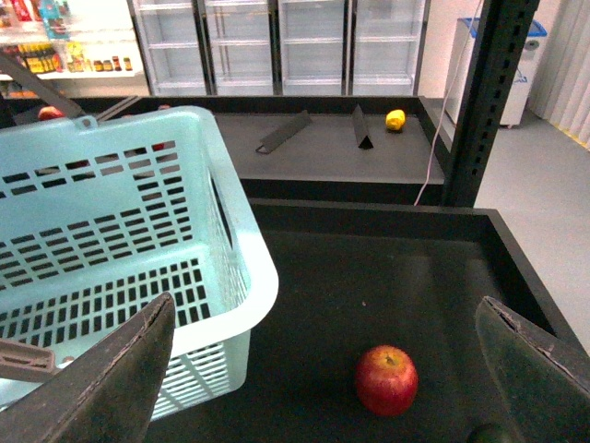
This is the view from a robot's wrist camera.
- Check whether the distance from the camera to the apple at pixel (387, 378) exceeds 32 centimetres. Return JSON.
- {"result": true}
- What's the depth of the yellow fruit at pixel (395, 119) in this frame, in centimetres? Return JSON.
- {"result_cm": 128.1}
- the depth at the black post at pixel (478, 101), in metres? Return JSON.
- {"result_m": 0.666}
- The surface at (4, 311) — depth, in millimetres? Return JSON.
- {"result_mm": 441}
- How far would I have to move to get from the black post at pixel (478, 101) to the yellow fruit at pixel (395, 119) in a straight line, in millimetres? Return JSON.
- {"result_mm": 631}
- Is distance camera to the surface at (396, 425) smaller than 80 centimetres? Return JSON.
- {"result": true}
